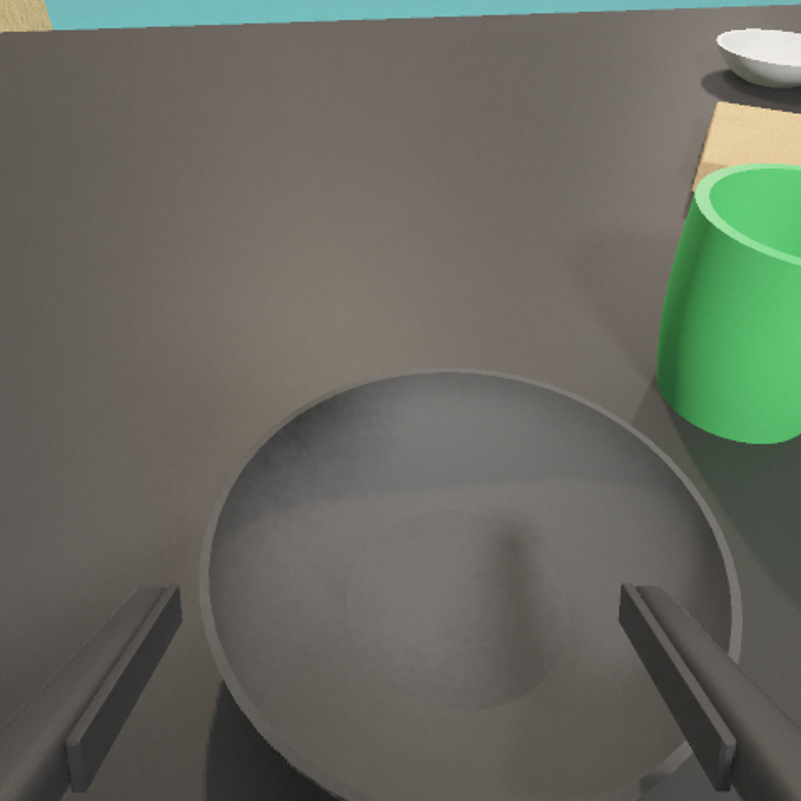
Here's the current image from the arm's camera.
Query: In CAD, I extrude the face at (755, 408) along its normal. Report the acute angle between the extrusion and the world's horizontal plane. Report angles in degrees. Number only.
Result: 10
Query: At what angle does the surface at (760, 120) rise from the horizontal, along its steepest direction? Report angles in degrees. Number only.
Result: 0
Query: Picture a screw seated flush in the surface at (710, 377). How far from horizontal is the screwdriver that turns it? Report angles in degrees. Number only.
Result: 8
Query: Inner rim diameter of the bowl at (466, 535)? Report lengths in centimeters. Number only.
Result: 12.0
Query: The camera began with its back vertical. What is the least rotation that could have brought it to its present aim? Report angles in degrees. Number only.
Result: 43
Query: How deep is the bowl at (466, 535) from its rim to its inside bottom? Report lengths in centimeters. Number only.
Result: 2.8
